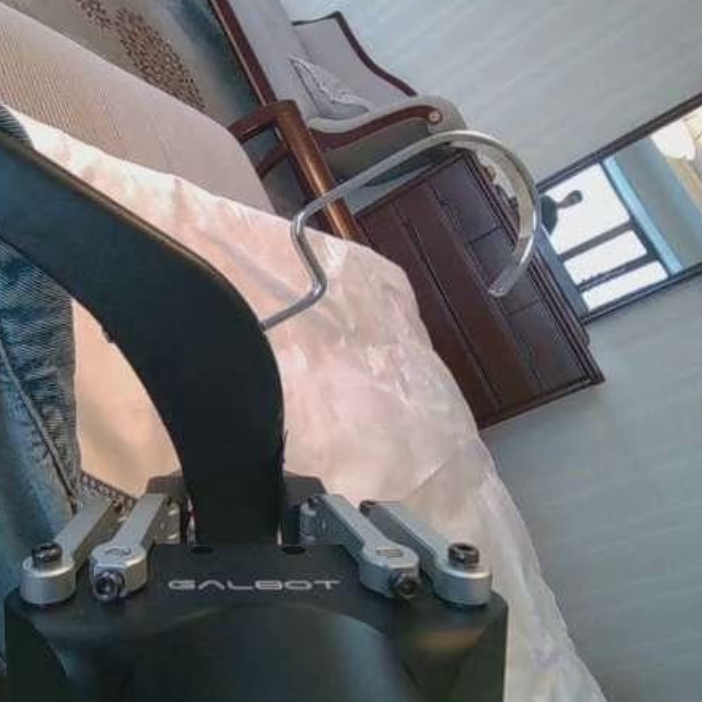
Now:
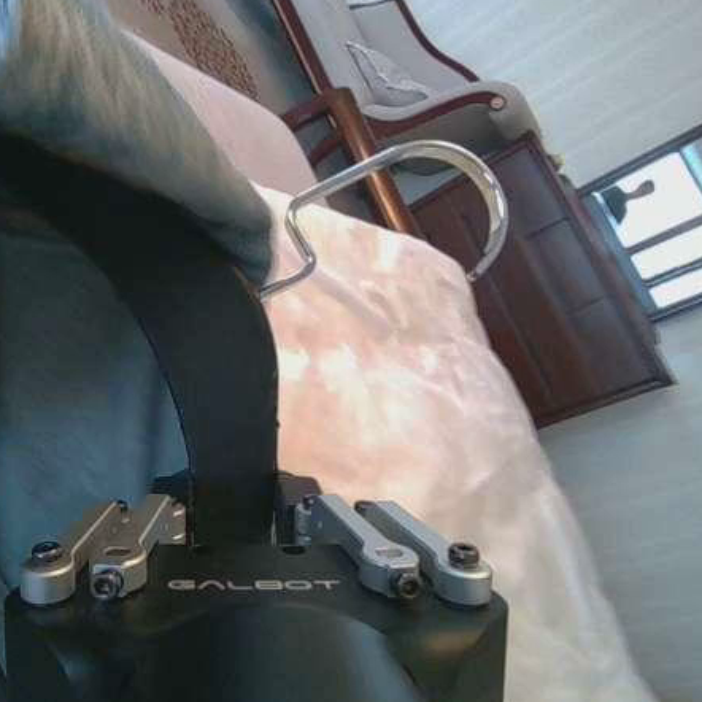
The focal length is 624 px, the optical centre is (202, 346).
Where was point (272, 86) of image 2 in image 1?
[219, 99]
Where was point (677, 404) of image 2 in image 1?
[608, 400]
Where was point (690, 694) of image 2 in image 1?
[626, 676]
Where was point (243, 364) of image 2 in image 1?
moved
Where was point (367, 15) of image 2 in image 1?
[309, 31]
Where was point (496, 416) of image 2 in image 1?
[440, 414]
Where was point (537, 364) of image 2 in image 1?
[479, 366]
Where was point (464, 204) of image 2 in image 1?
[405, 213]
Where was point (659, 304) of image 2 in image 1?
[590, 306]
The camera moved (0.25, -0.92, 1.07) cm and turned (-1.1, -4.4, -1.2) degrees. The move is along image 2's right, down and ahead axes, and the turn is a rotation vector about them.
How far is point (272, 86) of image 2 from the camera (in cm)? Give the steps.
In image 1: (219, 99)
Lens distortion: small
Without the rotation = (219, 99) rotated by (1.1, 4.4, 1.2) degrees = (273, 85)
Disparity in x = 273 - 272 = 1 px, too small to triangulate
Depth ≈ 297.0 cm
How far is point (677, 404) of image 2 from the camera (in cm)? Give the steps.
In image 1: (608, 400)
Lens distortion: small
Without the rotation = (608, 400) rotated by (1.1, 4.4, 1.2) degrees = (678, 400)
Disparity in y = 400 - 404 = -4 px, too small to triangulate
Depth ≈ 266.5 cm
